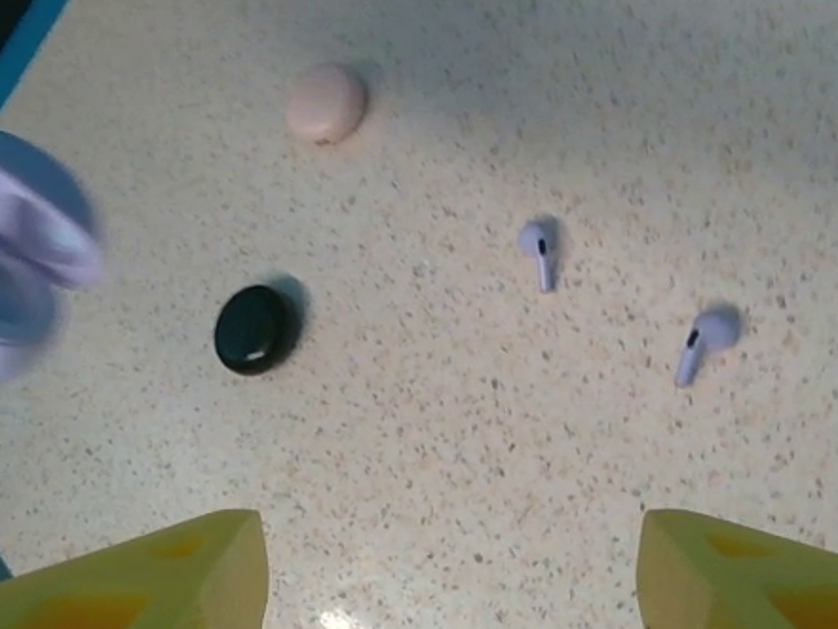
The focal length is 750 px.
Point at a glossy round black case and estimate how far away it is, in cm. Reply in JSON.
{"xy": [251, 329], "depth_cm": 38.8}
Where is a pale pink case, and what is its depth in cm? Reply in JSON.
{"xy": [327, 103], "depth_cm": 41.4}
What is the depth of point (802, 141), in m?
0.30
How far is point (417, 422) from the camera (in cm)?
34.8
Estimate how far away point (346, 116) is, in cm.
41.1
